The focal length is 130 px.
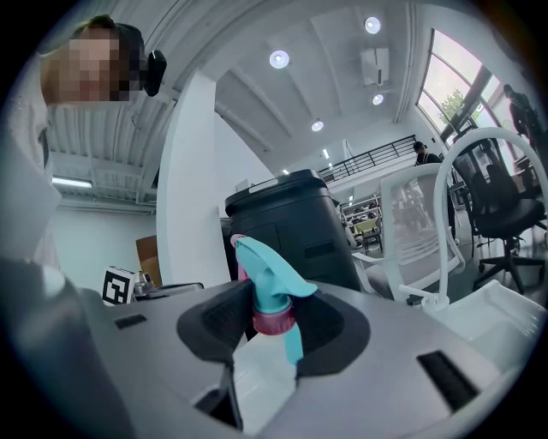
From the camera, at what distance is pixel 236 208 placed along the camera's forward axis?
0.625 metres

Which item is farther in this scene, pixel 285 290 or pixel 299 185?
pixel 299 185

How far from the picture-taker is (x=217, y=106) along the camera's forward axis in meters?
3.458

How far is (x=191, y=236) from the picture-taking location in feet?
1.462

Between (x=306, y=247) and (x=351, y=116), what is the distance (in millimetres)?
6197

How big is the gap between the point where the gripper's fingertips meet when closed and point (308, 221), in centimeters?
42.9

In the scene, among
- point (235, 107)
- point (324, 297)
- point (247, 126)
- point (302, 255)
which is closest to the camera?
point (324, 297)

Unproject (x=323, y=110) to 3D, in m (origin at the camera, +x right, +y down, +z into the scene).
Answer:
(1.940, -4.184, 3.988)

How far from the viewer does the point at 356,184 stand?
202.26 inches

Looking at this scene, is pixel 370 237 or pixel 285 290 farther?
pixel 370 237

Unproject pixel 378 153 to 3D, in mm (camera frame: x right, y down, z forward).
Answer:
(4638, -2828, 4456)

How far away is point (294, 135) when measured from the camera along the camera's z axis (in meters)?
5.158

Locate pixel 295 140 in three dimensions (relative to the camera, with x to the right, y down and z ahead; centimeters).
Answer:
(101.9, -351.4, 530.3)

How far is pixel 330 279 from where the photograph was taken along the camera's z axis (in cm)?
45.0

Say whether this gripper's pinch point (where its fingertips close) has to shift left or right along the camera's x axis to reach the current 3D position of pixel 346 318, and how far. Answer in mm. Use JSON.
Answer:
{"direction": "right", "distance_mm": 42}

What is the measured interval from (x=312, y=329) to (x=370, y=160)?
6.960 metres

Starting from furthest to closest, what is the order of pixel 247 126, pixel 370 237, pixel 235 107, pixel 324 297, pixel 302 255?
pixel 247 126
pixel 235 107
pixel 370 237
pixel 302 255
pixel 324 297

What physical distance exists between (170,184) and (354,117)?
6408mm

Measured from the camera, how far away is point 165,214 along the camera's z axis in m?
0.387

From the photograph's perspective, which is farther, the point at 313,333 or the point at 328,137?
the point at 328,137

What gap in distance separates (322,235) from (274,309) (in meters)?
0.447

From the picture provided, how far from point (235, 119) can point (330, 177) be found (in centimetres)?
498.8

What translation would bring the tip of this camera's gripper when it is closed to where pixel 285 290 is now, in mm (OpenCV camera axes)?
(15, -6, -30)

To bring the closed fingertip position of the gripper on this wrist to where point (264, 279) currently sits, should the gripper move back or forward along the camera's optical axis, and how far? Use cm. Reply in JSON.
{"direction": "back", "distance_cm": 1.9}

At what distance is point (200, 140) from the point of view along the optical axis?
0.596 meters

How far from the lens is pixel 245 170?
2.571 meters

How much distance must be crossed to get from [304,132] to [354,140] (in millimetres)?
2258
